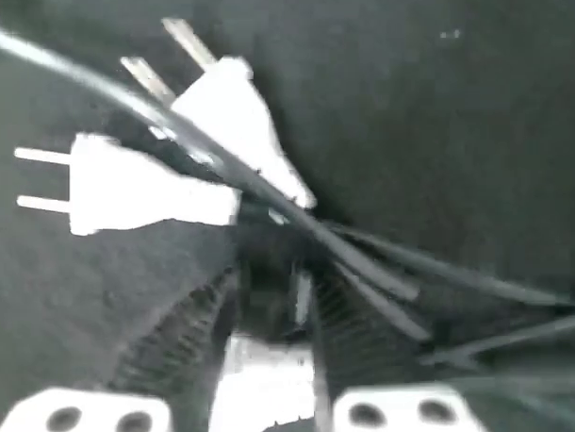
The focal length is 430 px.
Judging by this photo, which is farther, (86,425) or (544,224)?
(544,224)

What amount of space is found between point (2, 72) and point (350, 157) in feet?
0.271

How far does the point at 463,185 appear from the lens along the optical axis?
0.325 feet

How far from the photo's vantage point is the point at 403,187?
101 millimetres

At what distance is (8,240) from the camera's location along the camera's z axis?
11.6 centimetres

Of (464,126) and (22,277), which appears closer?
(464,126)

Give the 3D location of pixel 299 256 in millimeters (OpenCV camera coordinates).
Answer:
(3, 10, 110)

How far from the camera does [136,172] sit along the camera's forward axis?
0.316 feet

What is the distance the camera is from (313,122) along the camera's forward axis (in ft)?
0.317

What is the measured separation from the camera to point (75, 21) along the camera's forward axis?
0.302 feet

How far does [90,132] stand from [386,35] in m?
0.070

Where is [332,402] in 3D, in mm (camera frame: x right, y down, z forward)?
(8, 34, 78)

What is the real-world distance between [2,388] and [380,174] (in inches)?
5.49

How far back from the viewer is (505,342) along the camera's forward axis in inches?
4.49

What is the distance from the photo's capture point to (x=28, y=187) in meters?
0.109

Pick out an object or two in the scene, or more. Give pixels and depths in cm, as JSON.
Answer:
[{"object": "prongs", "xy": [43, 157], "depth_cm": 10.5}]

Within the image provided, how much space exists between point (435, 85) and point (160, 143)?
6.3 cm
